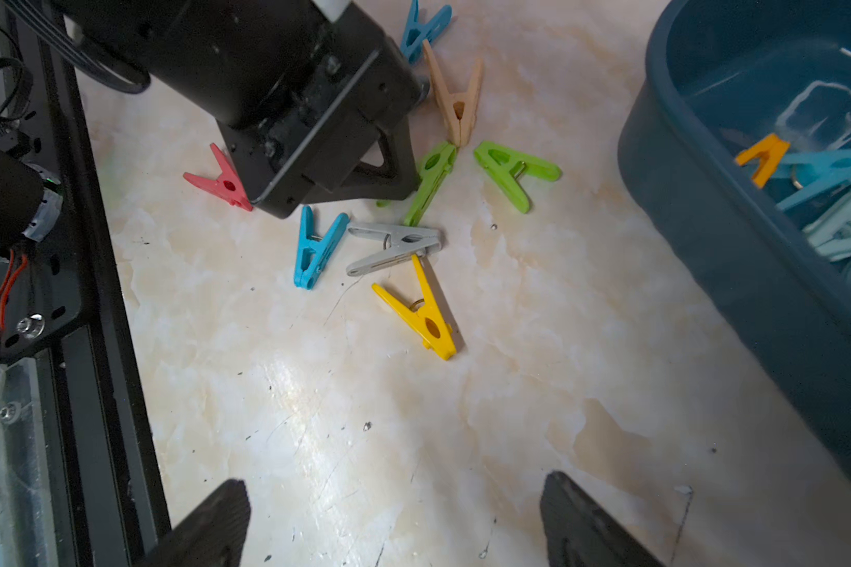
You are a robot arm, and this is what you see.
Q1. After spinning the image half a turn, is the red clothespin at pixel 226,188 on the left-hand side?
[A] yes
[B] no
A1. B

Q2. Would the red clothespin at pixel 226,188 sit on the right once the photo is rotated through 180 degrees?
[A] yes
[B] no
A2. A

